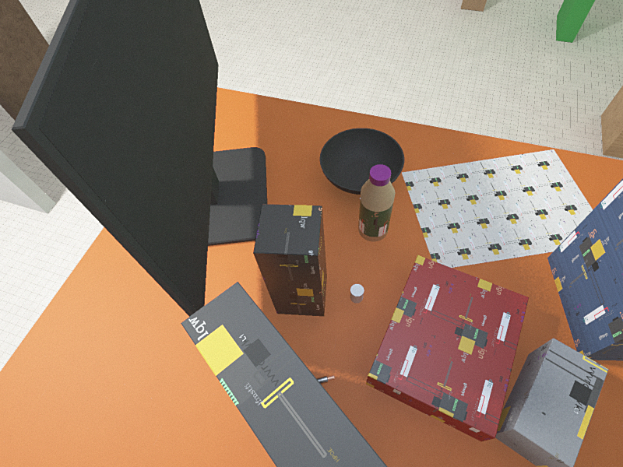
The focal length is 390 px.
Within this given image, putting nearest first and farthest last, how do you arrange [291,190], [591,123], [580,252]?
[580,252] → [291,190] → [591,123]

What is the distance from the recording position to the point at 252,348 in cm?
30.1

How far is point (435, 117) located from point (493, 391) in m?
1.440

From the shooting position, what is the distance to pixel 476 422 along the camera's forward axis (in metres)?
0.466

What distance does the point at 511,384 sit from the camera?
1.760 feet

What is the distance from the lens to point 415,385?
49.2 centimetres

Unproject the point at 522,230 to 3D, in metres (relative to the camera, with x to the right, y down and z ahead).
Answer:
(0.357, -0.005, 0.662)

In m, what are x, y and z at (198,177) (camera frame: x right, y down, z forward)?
(-0.166, -0.082, 0.578)

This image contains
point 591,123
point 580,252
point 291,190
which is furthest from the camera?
point 591,123

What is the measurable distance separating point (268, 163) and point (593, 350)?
1.989 ft

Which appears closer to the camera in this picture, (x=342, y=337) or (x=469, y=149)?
(x=342, y=337)

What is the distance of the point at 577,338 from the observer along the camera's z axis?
1.812 ft

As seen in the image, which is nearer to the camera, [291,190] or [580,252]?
[580,252]

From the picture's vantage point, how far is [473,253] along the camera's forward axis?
25.40 inches

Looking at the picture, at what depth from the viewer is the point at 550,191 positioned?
27.59 inches

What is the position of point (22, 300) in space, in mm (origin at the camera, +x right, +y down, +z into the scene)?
(-1005, 234, 1357)

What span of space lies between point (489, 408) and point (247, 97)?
2.487 feet

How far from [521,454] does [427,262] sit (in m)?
0.267

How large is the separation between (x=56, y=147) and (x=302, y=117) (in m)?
0.636

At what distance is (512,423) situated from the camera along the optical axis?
45.2 cm

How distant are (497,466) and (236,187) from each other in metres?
0.589

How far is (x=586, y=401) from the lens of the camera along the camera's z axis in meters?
0.450

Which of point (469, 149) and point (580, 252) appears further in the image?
point (469, 149)
